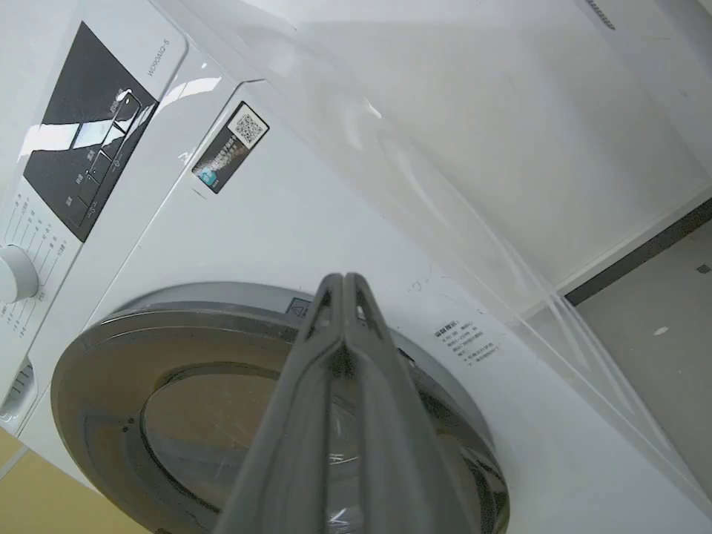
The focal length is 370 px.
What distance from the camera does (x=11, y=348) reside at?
400 millimetres

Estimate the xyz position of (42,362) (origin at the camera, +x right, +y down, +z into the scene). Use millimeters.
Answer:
(-360, 110, 393)

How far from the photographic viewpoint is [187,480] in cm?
46.9

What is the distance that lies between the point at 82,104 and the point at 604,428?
1.679 feet

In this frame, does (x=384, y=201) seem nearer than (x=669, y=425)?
Yes

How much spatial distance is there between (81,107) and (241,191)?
0.456 feet

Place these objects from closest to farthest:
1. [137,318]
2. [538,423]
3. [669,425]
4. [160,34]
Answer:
[160,34], [137,318], [538,423], [669,425]

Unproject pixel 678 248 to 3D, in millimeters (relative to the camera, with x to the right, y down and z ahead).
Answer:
(638, -36, 736)

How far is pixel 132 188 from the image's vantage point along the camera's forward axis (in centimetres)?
27.3

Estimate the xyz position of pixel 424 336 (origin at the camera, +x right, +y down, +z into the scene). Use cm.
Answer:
(5.5, 5.6, 30.0)

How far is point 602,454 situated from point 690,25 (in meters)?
0.403

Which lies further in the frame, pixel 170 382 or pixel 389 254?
pixel 170 382

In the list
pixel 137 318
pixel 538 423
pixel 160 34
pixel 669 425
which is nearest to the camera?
pixel 160 34

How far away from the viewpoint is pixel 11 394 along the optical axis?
1.453 ft

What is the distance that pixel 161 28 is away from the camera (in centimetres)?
22.8

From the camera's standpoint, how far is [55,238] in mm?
309

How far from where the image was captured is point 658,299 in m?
0.704

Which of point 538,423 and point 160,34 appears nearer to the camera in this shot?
point 160,34

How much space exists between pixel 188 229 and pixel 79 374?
196mm

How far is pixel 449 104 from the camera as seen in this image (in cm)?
67.5

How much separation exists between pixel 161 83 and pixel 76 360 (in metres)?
0.262

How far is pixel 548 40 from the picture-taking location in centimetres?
61.4

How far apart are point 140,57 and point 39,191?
0.159m
